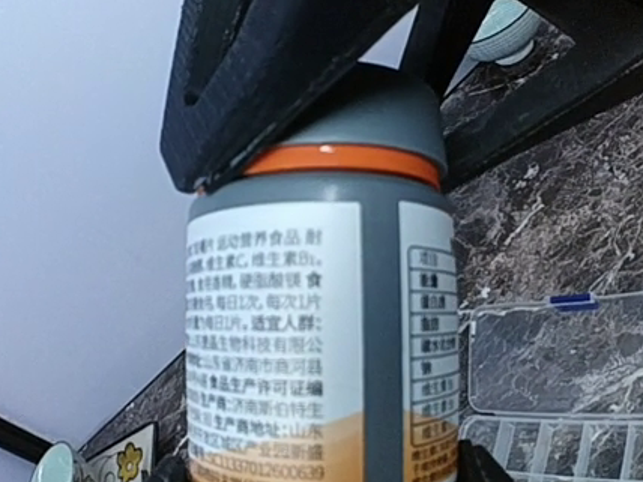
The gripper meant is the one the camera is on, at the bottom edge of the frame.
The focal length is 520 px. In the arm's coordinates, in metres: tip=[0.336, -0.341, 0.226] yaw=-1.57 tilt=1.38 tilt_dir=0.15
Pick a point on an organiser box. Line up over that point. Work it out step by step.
Organiser box: pixel (574, 359)
Where the gripper would land: (325, 476)
Error right in the picture ~ 0.028 m
Error up in the picture ~ 0.119 m
Picture right, in the arm's axes = (cos(yaw), sin(yaw)) = (cos(-1.57), sin(-1.57)) = (0.001, -1.000)
Picture up, in the arm's axes = (-sin(yaw), cos(yaw)) = (1.000, 0.001)
Move = error right * picture right + error up * picture up = 0.028 * (0.001, -1.000) + 0.119 * (1.000, 0.001) = (0.119, -0.028) m
Goal = tip + move = (0.336, -0.341) + (0.119, -0.028) = (0.455, -0.369) m
Distance to move = sqrt(0.119**2 + (-0.028)**2) = 0.122 m
Lined up before moving (within 0.02 m)? 0.122 >= 0.02, so no
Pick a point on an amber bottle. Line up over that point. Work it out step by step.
Amber bottle: pixel (319, 338)
Where the gripper would land: (325, 476)
Error right in the picture ~ 0.025 m
Error up in the picture ~ 0.004 m
Picture right, in the arm's axes = (cos(yaw), sin(yaw)) = (cos(-1.57), sin(-1.57)) = (0.001, -1.000)
Picture up, in the arm's axes = (-sin(yaw), cos(yaw)) = (1.000, 0.001)
Move = error right * picture right + error up * picture up = 0.025 * (0.001, -1.000) + 0.004 * (1.000, 0.001) = (0.004, -0.025) m
Goal = tip + move = (0.336, -0.341) + (0.004, -0.025) = (0.340, -0.366) m
Distance to move = sqrt(0.004**2 + (-0.025)**2) = 0.025 m
Lined up before moving (within 0.02 m)? 0.025 >= 0.02, so no
